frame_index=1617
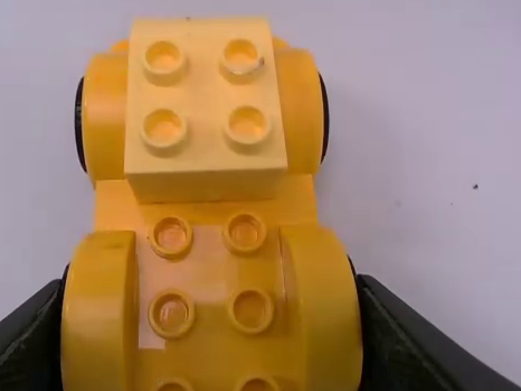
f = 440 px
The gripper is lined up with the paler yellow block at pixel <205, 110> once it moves 0.1 in to the left and 1.6 in up.
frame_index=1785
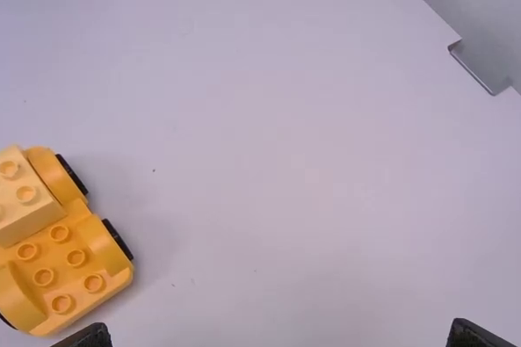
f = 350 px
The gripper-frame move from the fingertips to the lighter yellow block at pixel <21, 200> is 4.7 in to the left, 0.4 in up and 2.9 in forward.
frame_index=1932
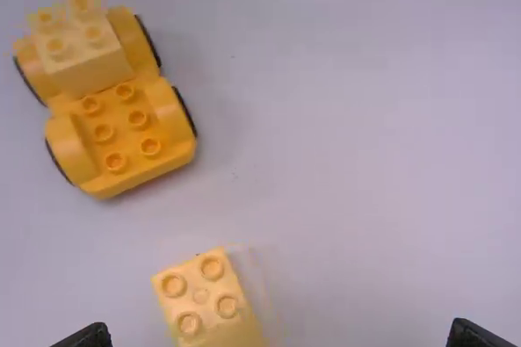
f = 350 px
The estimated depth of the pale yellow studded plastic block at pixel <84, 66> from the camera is 5.7 in.
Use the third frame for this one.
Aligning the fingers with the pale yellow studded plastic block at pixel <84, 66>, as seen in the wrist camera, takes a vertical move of 2.6 in up.
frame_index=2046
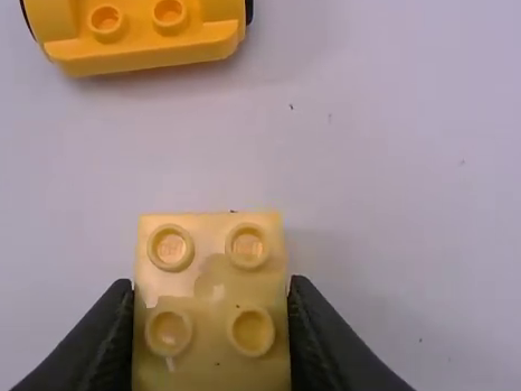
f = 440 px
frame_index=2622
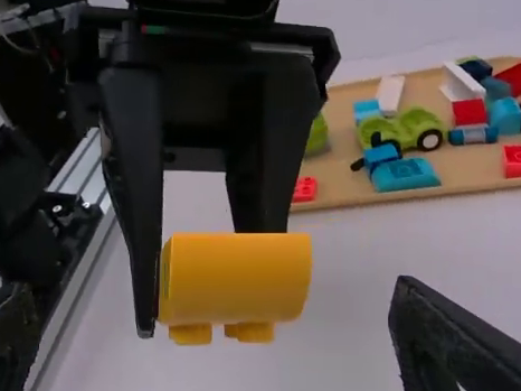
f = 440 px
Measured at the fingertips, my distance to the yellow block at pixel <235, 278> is 0.4 in.
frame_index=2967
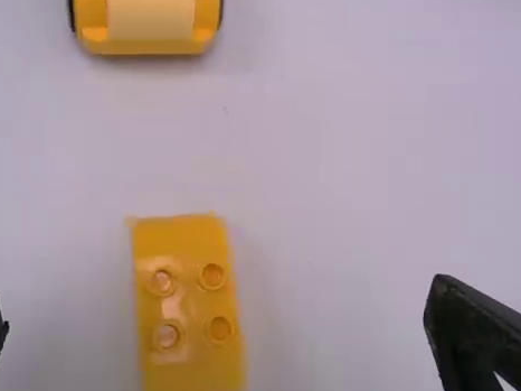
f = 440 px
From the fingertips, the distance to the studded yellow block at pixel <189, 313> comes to 1.6 in.
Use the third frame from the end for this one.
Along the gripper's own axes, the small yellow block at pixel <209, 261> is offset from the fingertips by 0.0 in to the left, 0.4 in up and 0.0 in forward.
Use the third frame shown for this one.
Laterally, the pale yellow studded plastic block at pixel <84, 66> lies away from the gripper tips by 3.3 in to the left.
